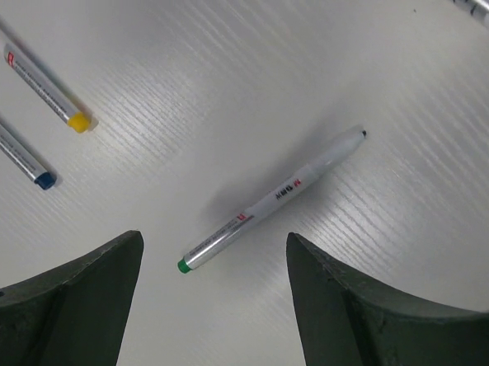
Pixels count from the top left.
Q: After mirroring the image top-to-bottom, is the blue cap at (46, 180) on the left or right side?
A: left
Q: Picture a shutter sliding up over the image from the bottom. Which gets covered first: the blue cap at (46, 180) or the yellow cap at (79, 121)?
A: the blue cap
